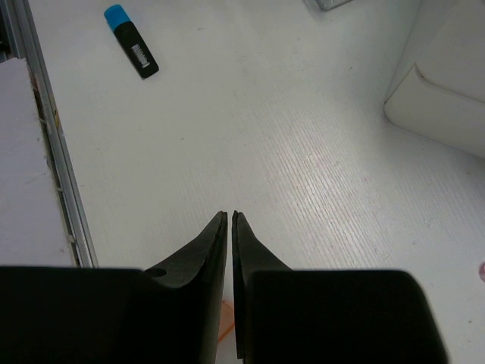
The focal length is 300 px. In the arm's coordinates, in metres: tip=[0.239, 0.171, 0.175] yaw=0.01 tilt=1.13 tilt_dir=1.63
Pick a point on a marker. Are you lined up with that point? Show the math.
Marker: at (125, 30)
Spot straight below the gripper: (251, 239)
Offset right in the image ≈ -0.155 m
Offset up in the image ≈ 0.250 m
Image right, in the arm's axes = (cos(yaw), sin(yaw)) = (cos(0.01), sin(0.01)) = (1.000, 0.010)
Image up, in the arm's axes = (-sin(yaw), cos(yaw)) = (-0.010, 1.000)
Move = offset right × image right + offset up × image up = -0.155 × (1.000, 0.010) + 0.250 × (-0.010, 1.000) = (-0.158, 0.248) m
New position = tip + move = (0.239, 0.171) + (-0.158, 0.248) = (0.081, 0.419) m
Distance to move = √((-0.158)² + 0.248²) = 0.294 m
Lined up (within 0.02 m)? 0.294 ≥ 0.02, so no
